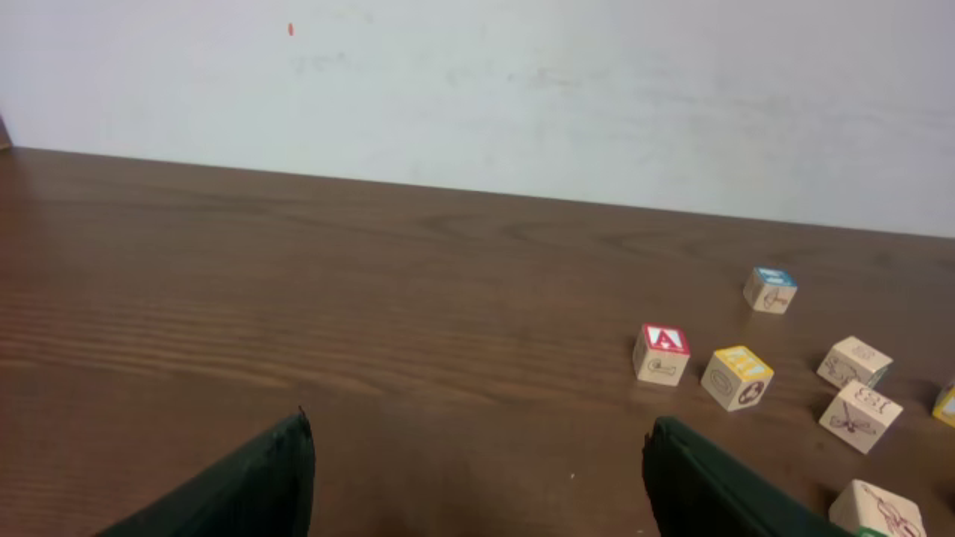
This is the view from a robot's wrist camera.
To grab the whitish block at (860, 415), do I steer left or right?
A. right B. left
A
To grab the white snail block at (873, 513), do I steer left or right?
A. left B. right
B
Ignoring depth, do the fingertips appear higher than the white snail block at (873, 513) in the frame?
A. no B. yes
B
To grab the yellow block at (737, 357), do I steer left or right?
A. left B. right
B
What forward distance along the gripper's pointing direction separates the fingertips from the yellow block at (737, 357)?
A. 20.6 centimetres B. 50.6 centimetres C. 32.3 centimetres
A
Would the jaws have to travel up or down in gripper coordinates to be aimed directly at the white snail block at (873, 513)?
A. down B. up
A
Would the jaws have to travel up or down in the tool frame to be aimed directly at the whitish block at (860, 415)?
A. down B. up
A
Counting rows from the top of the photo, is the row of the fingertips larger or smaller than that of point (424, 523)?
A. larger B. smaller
B
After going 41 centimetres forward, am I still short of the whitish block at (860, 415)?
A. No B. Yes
A
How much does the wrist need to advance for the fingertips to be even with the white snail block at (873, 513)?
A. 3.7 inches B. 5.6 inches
A
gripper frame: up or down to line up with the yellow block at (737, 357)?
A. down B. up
A
